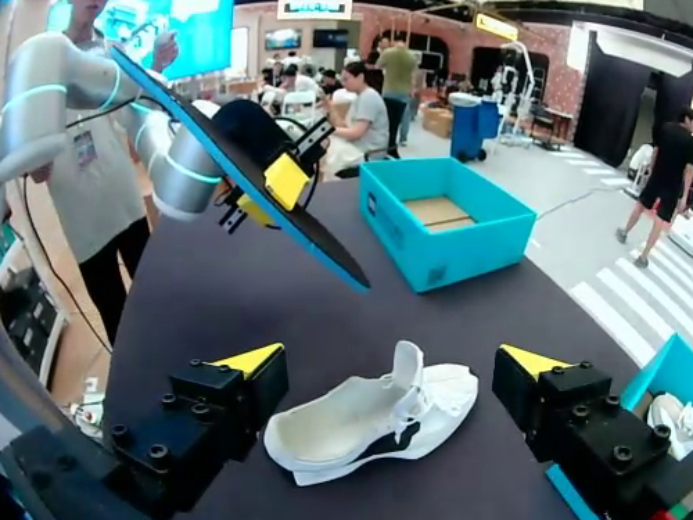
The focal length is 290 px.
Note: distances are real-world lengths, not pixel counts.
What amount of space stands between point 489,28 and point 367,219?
232.60 inches

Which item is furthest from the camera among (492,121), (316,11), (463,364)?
(316,11)

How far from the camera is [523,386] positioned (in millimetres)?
72

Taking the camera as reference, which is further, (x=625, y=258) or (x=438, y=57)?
(x=438, y=57)

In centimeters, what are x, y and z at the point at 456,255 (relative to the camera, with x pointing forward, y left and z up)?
(52.8, -20.9, 0.7)

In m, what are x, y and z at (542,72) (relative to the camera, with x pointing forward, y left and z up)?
(4.405, -4.214, 4.203)

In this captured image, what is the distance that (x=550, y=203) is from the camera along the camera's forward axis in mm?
2559

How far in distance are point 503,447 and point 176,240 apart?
0.867 m

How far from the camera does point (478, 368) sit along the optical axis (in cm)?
41.8

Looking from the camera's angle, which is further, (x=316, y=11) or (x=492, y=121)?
(x=316, y=11)

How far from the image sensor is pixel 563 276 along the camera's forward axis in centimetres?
170.0

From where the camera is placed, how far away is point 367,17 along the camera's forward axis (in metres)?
4.826

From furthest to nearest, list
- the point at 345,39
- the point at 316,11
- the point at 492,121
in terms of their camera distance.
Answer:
1. the point at 345,39
2. the point at 316,11
3. the point at 492,121

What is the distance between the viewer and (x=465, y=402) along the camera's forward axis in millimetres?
325

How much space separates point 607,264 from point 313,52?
6.418m

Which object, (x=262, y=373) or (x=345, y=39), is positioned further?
(x=345, y=39)

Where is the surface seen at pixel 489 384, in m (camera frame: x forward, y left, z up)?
(0.392, -0.219, -0.203)

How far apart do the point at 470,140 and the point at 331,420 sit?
3.645 metres

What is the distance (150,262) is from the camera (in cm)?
64.5

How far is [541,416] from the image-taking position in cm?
6.0

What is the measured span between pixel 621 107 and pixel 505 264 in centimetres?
648.6

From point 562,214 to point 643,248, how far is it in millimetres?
1101

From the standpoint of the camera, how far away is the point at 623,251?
1.872 m
